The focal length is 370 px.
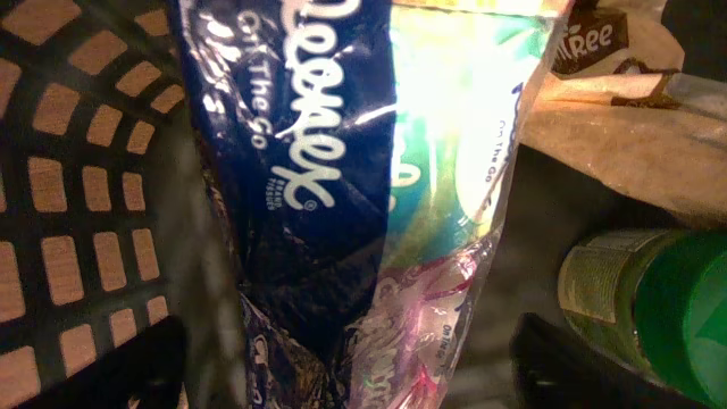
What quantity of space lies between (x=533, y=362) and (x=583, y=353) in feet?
0.06

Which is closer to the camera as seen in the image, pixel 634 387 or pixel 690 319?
pixel 634 387

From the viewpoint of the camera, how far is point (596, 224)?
0.686ft

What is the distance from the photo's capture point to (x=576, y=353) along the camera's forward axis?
7.0cm

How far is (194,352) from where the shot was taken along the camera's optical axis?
198 mm

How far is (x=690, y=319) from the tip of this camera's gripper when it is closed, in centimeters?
12.0

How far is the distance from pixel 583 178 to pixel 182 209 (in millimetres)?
224

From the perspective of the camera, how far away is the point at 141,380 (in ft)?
0.25

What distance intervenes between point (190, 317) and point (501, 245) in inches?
6.94

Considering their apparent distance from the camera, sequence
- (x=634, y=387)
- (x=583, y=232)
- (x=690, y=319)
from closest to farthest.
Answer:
(x=634, y=387)
(x=690, y=319)
(x=583, y=232)

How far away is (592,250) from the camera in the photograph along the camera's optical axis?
0.19 m

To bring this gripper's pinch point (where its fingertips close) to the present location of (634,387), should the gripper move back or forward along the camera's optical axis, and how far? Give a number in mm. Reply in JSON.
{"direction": "back", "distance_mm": 36}

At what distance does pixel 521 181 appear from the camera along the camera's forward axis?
0.21 metres

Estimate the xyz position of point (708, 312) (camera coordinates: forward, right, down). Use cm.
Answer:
(12.7, 12.0, 3.8)

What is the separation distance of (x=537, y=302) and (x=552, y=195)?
0.06 meters

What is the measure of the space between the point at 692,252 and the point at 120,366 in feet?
0.60

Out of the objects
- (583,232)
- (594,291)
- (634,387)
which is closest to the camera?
(634,387)

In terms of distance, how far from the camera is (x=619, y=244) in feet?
0.58

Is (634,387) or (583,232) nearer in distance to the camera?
(634,387)

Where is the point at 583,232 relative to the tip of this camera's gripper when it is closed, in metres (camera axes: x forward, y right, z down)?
(0.114, 0.126, -0.018)

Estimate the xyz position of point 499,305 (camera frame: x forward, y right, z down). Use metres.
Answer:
(0.208, 0.076, 0.056)

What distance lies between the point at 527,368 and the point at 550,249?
13.9 cm

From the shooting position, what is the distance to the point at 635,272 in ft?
0.51

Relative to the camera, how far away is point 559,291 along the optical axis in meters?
0.21

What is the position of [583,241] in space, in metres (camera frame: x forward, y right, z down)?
(0.205, 0.123, 0.020)
